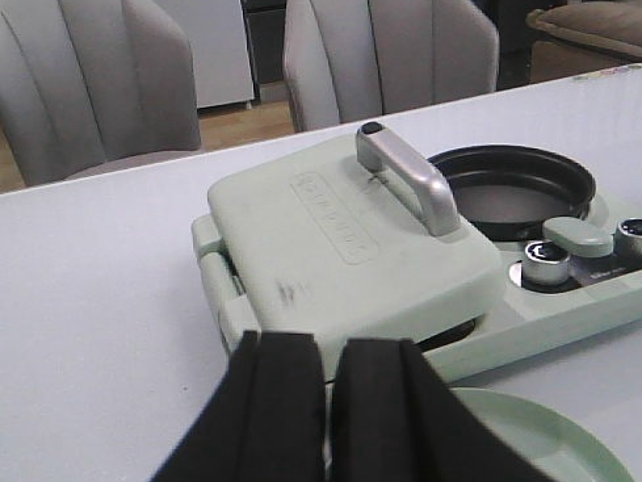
Q: distance from camera to the point at <640, 381>? I need it in meters. Roughly is fine. Just the number.
A: 0.46
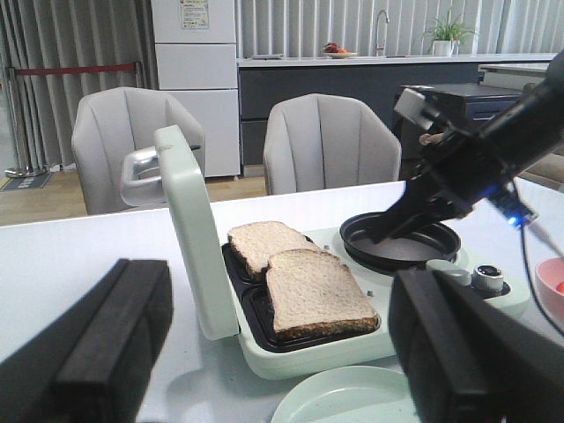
Q: distance from camera to the point at <193, 57>? I need it in meters. Roughly is fine. Just the number.
A: 3.12
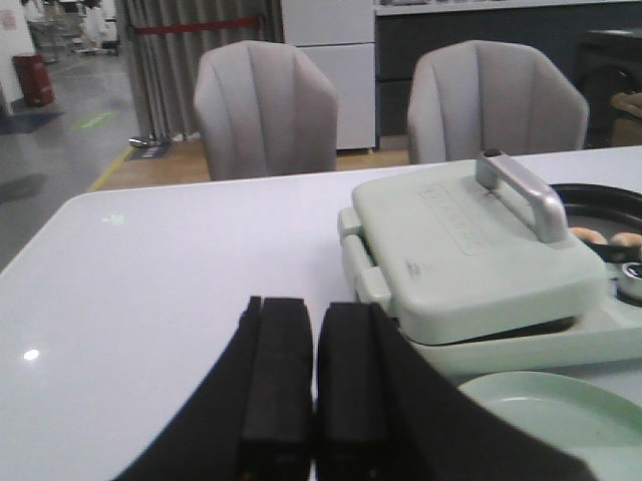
Q: distance from camera to the point at <489, 220>? I need it in meters. Roughly is fine. Just the number.
A: 0.45
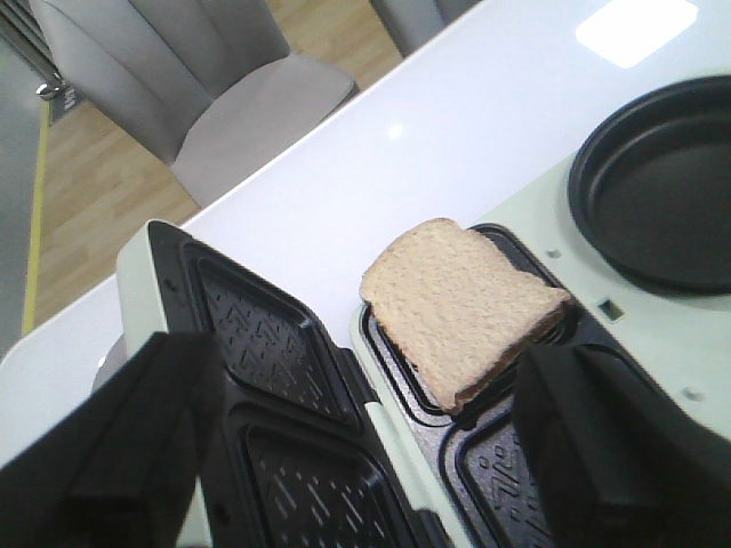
Q: distance from camera to the point at <78, 387>? I need it in meters. Roughly is fine. Just the number.
A: 0.63
